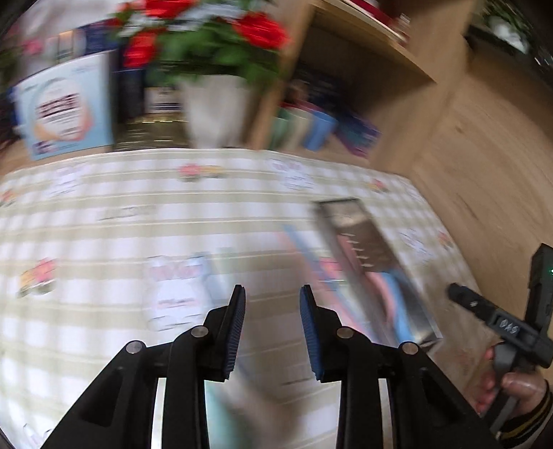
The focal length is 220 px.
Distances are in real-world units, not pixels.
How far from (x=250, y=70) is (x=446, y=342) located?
0.56 metres

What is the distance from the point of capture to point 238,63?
271 millimetres

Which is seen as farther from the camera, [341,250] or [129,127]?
[129,127]

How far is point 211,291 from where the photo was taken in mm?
237

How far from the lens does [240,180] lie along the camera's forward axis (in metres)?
0.38

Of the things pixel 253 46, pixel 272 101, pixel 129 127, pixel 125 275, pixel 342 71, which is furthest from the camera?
pixel 342 71

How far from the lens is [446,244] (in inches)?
18.70

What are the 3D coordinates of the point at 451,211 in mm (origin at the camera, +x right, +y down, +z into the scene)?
(532, -46, 519)

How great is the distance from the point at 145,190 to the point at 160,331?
0.731ft

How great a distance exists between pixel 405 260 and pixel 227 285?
332mm

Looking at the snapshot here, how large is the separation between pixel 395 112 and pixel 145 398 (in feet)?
2.51

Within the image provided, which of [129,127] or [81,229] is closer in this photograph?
[81,229]

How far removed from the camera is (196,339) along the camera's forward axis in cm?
6.9

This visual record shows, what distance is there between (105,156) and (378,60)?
84.6 centimetres

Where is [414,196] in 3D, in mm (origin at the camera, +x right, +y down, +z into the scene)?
(426, -91, 589)

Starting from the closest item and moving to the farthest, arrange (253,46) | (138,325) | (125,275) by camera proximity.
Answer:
(138,325), (125,275), (253,46)

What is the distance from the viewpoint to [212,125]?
40.4cm

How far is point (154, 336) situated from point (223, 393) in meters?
0.09

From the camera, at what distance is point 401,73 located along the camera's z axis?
485 mm

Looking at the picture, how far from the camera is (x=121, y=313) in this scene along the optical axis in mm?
183

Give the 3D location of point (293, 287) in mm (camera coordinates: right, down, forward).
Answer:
(22, 79, 272)

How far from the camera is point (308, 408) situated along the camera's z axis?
0.17 meters

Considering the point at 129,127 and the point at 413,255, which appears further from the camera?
the point at 129,127
